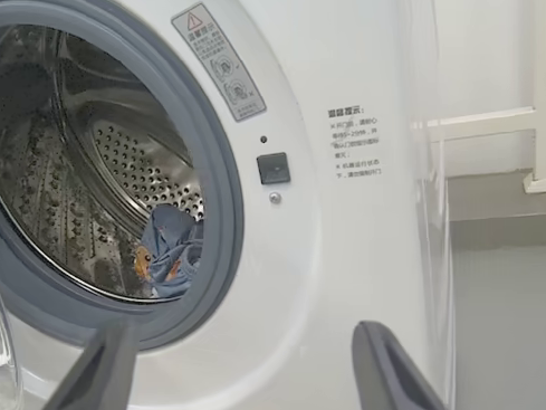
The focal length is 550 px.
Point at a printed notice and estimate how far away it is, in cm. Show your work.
Pixel: (197, 26)
Endpoints: (187, 10), (254, 114)
Size in pixels = sqrt((254 - 187)**2 + (114 - 10)**2) = 124 px
Real size ~ 8.0 cm
Distance from the camera = focal length * real size / size in pixels = 550 * 8.0 / 124 = 35.5 cm
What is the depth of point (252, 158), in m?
0.39
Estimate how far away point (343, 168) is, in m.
0.35
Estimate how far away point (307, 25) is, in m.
0.32
